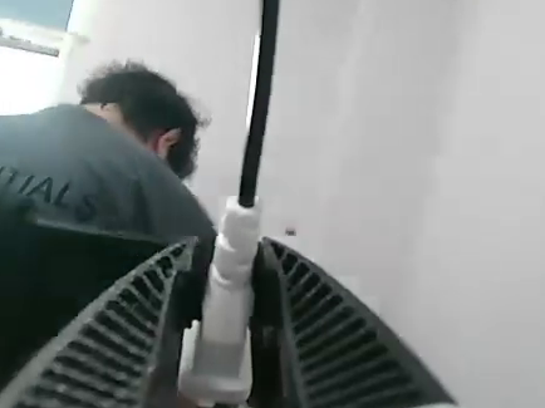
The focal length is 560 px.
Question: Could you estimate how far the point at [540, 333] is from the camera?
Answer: 87.9 cm.

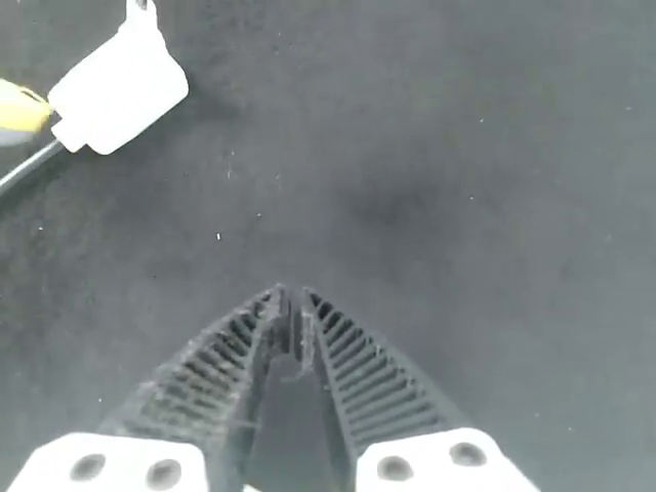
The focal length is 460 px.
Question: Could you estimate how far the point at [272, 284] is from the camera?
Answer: 21.0 cm.

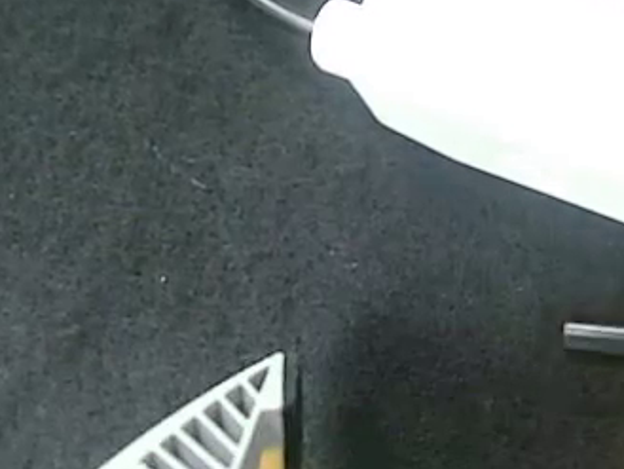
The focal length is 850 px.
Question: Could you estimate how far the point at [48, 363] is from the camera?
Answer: 17.5 cm.

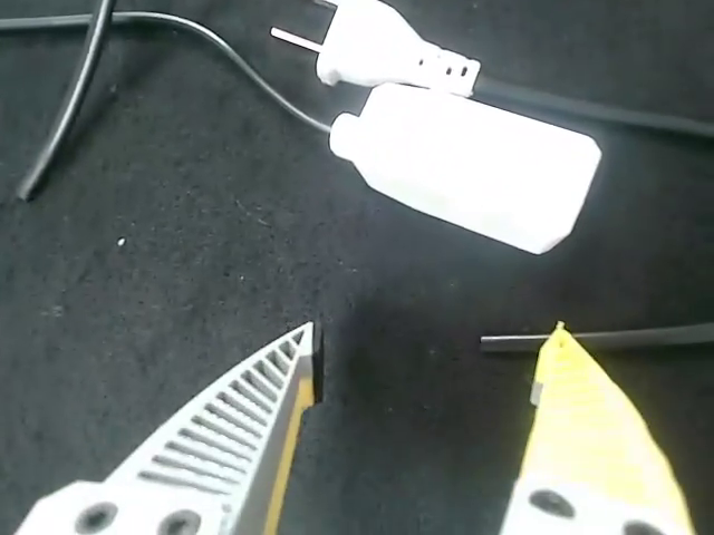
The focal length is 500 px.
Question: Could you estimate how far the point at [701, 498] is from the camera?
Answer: 13.0 cm.

